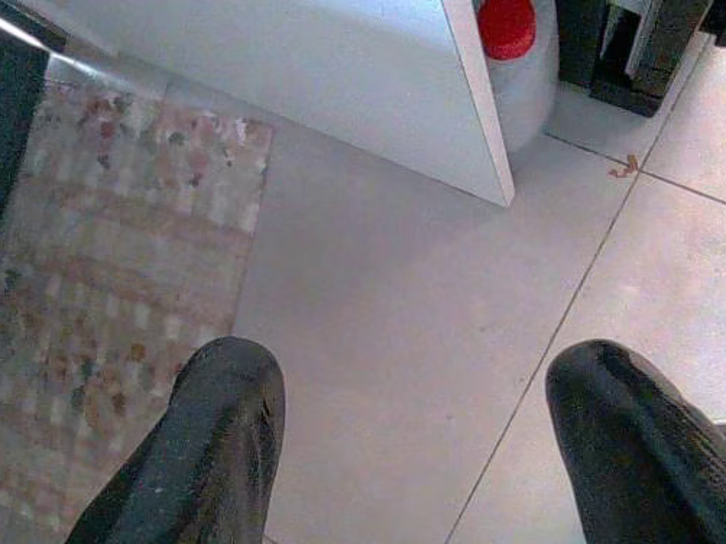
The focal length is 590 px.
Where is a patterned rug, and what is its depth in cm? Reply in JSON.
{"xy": [116, 268], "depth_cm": 79.3}
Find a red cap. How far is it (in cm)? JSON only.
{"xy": [505, 20], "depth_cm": 39.3}
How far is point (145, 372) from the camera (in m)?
0.782
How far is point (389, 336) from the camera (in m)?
0.671
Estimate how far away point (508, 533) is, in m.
0.641
